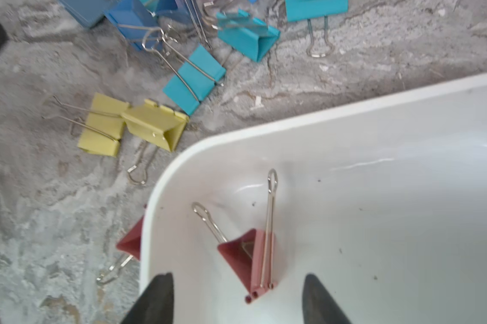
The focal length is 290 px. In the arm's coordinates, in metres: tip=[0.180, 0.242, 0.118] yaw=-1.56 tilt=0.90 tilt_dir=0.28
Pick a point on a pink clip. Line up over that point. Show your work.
Pink clip: at (250, 258)
Going straight down, the gripper lands at: (293, 271)
Error right in the image ≈ -0.017 m
Error up in the image ≈ 0.008 m
Image right, in the arm's axes = (cos(yaw), sin(yaw)) = (cos(-1.56), sin(-1.56)) = (0.011, -1.000)
Image up, in the arm's axes = (-sin(yaw), cos(yaw)) = (1.000, 0.011)
Move = error right × image right + error up × image up = -0.017 × (0.011, -1.000) + 0.008 × (1.000, 0.011) = (0.008, 0.017) m
New position = tip + move = (0.180, 0.242) + (0.008, 0.017) = (0.188, 0.259) m
Length of the move = √(0.008² + 0.017²) = 0.019 m
Already lined up (within 0.02 m)? 0.019 < 0.02, so yes
